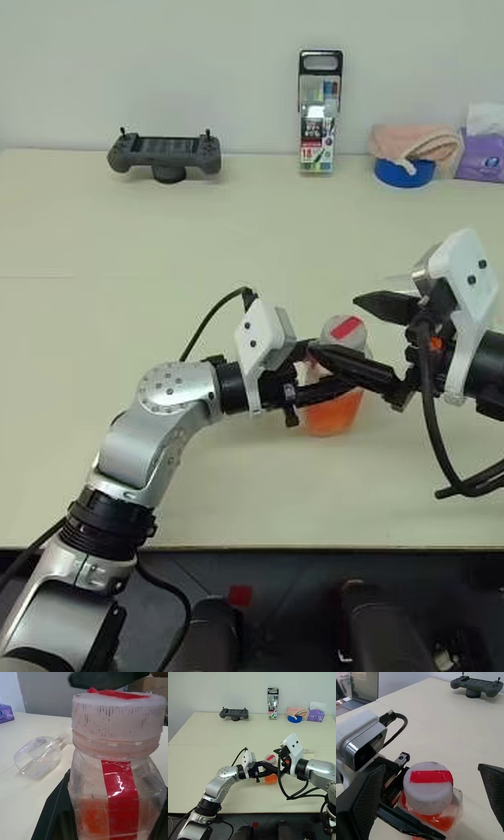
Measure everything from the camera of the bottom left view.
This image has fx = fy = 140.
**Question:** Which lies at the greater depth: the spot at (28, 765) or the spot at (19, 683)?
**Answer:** the spot at (19, 683)

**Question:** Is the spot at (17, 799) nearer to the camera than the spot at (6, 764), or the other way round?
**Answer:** the spot at (17, 799)

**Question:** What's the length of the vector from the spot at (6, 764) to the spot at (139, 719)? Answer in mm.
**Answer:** 349 millimeters

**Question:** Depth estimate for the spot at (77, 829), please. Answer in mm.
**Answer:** 63 millimeters

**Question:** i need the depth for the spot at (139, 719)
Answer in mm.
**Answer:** 51 millimeters

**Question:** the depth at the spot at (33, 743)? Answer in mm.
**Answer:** 280 millimeters

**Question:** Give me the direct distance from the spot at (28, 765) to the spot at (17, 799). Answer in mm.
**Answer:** 70 millimeters

